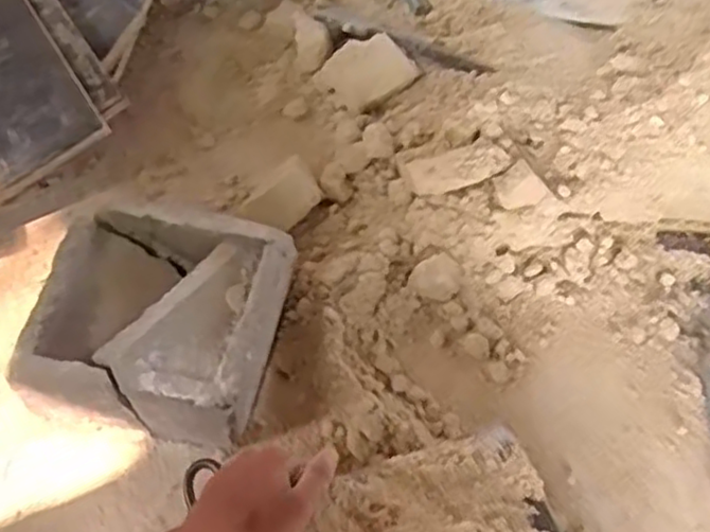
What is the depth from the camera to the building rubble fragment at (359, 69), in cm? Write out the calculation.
Edge pixels: (335, 102), (396, 44)
Physical size across the view ≈ 10.2 cm
Apparent size = √((396 − 335)² + (102 − 44)²) = 84 px
Focal length ≈ 720 px
Depth = focal length × physical size / apparent size = 720 × 10.2 / 84 = 87.4 cm
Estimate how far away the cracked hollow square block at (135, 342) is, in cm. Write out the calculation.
Edge pixels: (41, 290), (271, 347)
Physical size across the view ≈ 22.8 cm
Apparent size = √((271 − 41)² + (347 − 290)²) = 237 px
Depth = focal length × physical size / apparent size = 720 × 22.8 / 237 = 69.3 cm
